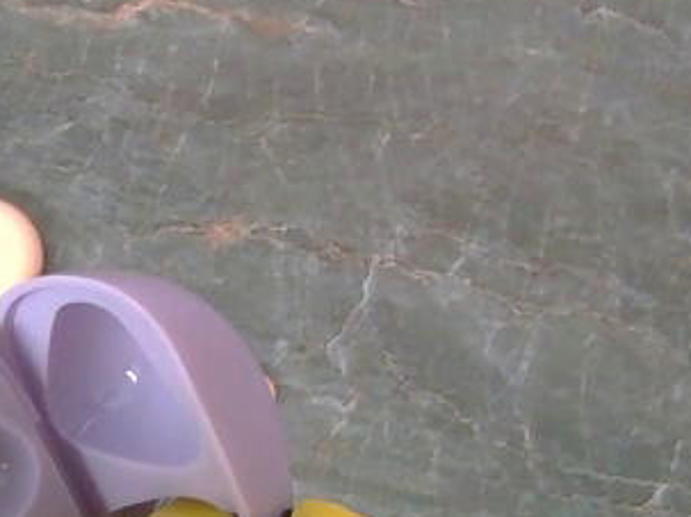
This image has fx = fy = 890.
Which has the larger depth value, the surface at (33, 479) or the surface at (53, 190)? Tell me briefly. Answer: the surface at (53, 190)
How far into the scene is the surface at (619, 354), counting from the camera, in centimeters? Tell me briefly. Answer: Depth: 37.1cm.
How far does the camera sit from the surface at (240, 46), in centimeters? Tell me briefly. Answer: Close to 39.0cm.
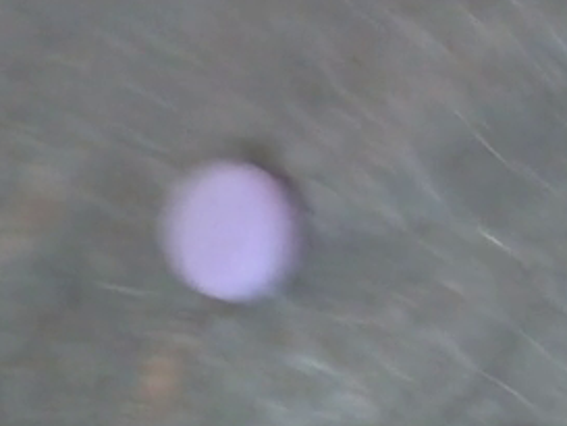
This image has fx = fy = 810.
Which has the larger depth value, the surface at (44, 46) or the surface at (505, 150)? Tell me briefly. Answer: the surface at (44, 46)
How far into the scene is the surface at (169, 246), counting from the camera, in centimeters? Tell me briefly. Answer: Depth: 32.4cm.
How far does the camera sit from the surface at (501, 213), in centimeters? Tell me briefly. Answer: Close to 25.9cm.
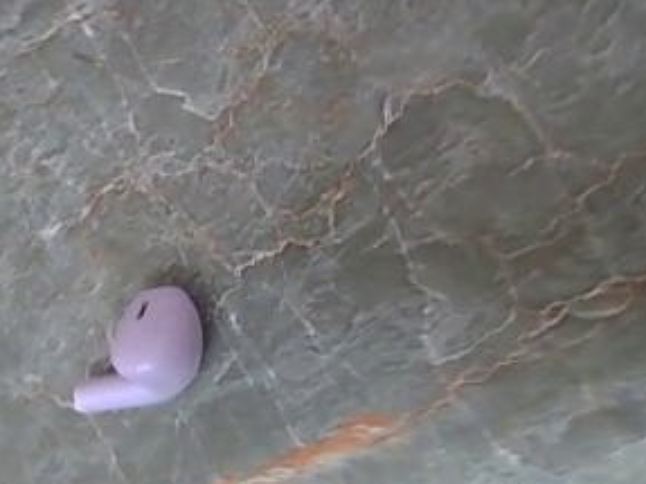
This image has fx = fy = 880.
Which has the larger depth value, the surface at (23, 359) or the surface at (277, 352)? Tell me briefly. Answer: the surface at (23, 359)
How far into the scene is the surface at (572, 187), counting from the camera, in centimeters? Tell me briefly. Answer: Depth: 11.8cm.
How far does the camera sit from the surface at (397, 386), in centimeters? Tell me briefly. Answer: Close to 13.5cm.
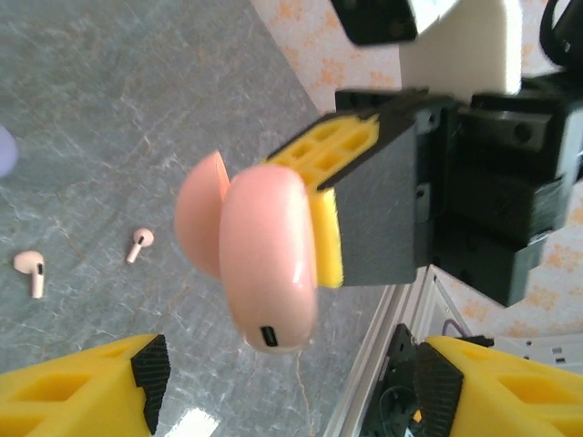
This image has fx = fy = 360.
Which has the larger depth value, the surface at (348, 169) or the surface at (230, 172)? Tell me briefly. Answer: the surface at (230, 172)
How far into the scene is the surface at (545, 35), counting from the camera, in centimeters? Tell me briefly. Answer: Depth: 15.0cm.
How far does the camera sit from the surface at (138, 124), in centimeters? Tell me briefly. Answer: Close to 35.5cm.
